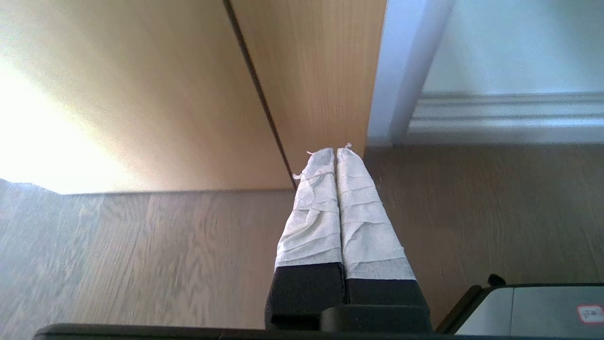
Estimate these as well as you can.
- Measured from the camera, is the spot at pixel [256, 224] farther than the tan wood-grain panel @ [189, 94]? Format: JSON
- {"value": true}
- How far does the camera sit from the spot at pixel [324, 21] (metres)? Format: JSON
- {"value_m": 0.318}
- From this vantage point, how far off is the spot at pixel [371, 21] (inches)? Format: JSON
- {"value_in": 12.5}
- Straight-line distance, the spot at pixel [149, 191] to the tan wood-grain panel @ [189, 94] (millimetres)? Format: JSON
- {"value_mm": 470}
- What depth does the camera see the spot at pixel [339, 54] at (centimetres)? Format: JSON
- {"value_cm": 36.1}
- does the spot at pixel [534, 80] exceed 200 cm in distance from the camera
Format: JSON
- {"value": false}
